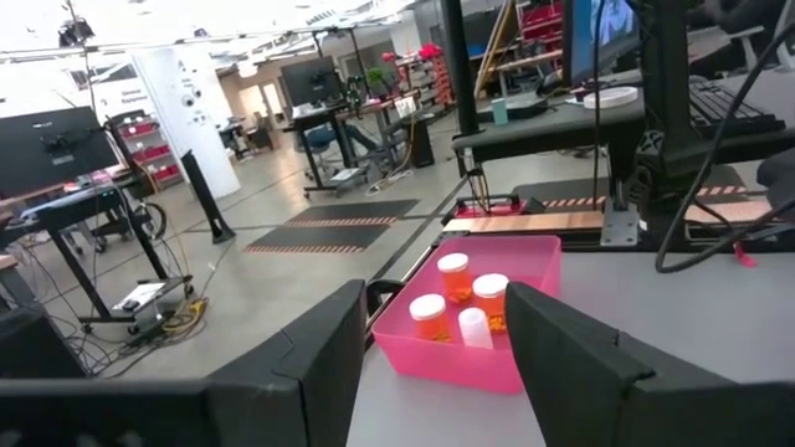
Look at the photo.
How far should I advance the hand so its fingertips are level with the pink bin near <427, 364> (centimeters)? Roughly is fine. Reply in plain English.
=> The remaining forward travel before the fingers are even with the pink bin near <427, 364> is 28 cm.
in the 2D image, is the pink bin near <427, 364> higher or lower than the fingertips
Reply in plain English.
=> The pink bin near <427, 364> is lower in the 2D image.
